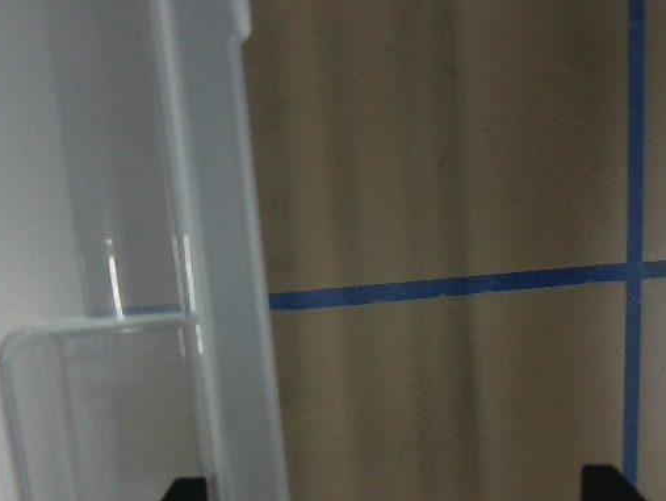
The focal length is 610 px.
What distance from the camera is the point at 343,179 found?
31.2 cm

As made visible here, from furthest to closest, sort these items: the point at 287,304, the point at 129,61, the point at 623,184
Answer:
the point at 623,184 → the point at 287,304 → the point at 129,61

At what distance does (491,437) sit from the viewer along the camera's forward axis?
1.126ft

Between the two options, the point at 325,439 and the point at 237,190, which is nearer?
the point at 237,190

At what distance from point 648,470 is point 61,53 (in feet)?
1.29

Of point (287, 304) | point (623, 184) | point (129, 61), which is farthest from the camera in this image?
point (623, 184)

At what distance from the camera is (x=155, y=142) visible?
295 millimetres

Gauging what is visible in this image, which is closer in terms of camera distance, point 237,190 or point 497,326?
point 237,190

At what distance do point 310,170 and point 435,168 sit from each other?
0.07 metres

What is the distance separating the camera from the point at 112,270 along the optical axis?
11.79 inches

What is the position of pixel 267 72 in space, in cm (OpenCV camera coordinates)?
(-3.2, -8.6, 30.0)

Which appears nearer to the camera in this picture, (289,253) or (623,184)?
(289,253)

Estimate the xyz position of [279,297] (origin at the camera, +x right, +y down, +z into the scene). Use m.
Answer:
(-0.028, 0.024, 0.315)

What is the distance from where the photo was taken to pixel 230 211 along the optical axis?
1.000 ft

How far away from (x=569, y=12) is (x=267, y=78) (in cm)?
16.2

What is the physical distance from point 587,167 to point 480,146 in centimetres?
6.3

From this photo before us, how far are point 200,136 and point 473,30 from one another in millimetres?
148

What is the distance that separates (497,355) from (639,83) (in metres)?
0.17

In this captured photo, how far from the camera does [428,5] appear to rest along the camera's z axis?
308 millimetres

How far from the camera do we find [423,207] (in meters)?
0.32

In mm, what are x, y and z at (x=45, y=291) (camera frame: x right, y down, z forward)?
(-138, 20, 295)

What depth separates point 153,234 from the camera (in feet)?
0.99

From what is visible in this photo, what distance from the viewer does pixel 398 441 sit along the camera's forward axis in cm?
33.5
